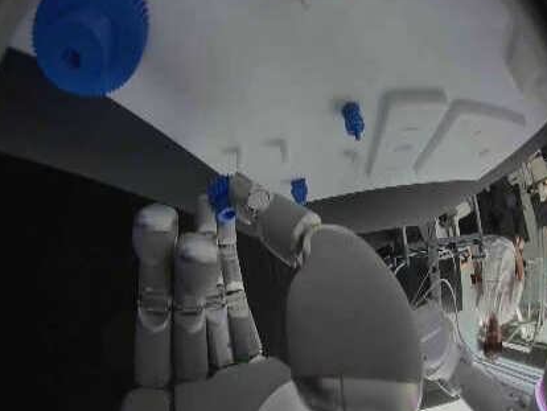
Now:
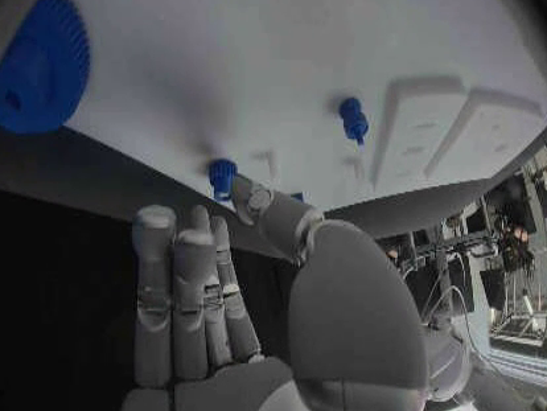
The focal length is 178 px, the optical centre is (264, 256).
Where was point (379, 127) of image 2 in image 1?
[374, 127]
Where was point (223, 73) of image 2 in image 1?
[255, 74]
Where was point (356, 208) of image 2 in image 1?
[352, 197]
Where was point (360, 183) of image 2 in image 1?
[356, 173]
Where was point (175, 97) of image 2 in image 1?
[212, 86]
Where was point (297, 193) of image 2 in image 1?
[301, 179]
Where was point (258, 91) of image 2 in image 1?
[279, 91]
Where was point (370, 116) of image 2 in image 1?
[366, 118]
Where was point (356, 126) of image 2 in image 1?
[354, 125]
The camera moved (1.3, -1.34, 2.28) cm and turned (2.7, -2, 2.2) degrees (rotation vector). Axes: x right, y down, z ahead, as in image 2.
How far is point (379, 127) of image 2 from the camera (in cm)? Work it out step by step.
Same point in image 1: (374, 127)
Lens distortion: too large to triangulate
Depth ≈ 9.6 cm
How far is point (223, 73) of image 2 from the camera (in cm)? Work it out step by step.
Same point in image 1: (255, 74)
Lens distortion: too large to triangulate
Depth ≈ 6.3 cm
